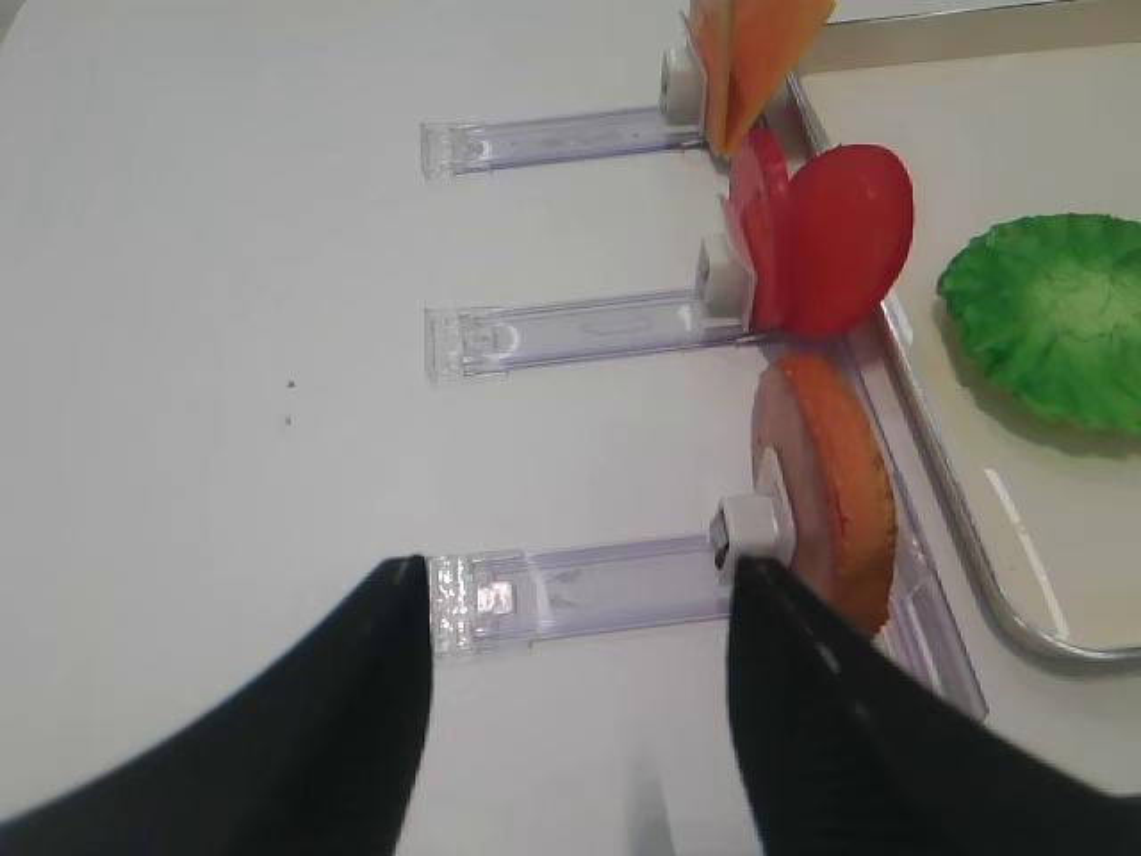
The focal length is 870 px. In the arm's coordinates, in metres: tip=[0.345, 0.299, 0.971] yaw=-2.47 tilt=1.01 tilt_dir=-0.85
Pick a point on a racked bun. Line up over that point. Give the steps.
Racked bun: pixel (824, 485)
Spot straight below the gripper: (627, 842)
Error right in the image ≈ 0.063 m
Error up in the image ≈ 0.074 m
Image right, in the arm's axes = (cos(yaw), sin(yaw)) = (cos(-2.47), sin(-2.47)) = (-0.783, -0.622)
Image up, in the arm's axes = (-sin(yaw), cos(yaw)) = (0.622, -0.783)
Move = error right · image right + error up · image up = 0.063 · (-0.783, -0.622) + 0.074 · (0.622, -0.783) = (-0.003, -0.097) m
Target = tip + move = (0.345, 0.299) + (-0.003, -0.097) = (0.342, 0.202) m
Distance to move = √((-0.003)² + (-0.097)²) = 0.097 m
Lined up already (within 0.02 m)? 0.097 ≥ 0.02, so no
